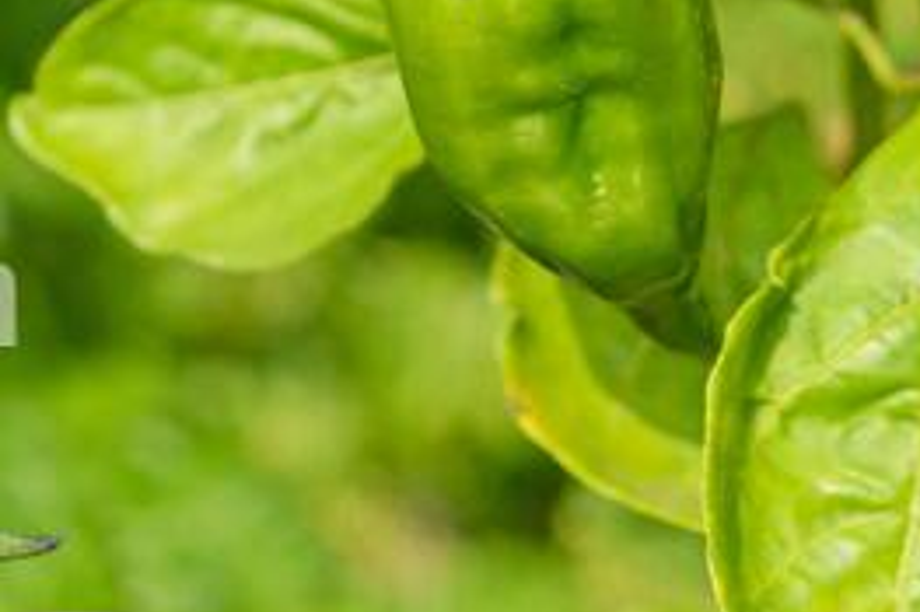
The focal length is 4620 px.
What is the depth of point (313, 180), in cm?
61.7
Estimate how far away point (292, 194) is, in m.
0.619
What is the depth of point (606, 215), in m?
0.548
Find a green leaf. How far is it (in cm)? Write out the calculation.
Position in the image: (624, 368)
Edges: (561, 463), (799, 113)
Apparent size = √((799 - 561)² + (463 - 113)²) = 423 px
Real size ≈ 5.6 cm
Distance = focal length · real size / apparent size = 4620 · 5.6 / 423 = 61.2 cm
